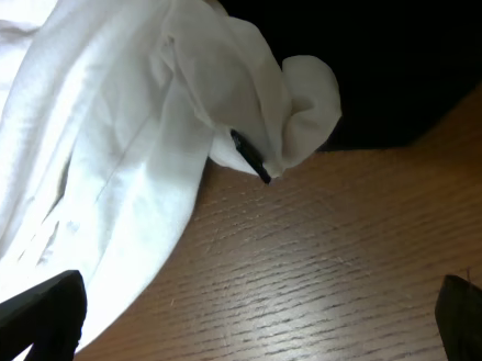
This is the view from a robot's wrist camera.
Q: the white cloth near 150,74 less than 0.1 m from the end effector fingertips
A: yep
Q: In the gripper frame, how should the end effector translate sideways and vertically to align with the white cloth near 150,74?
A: left 0.039 m, up 0.050 m
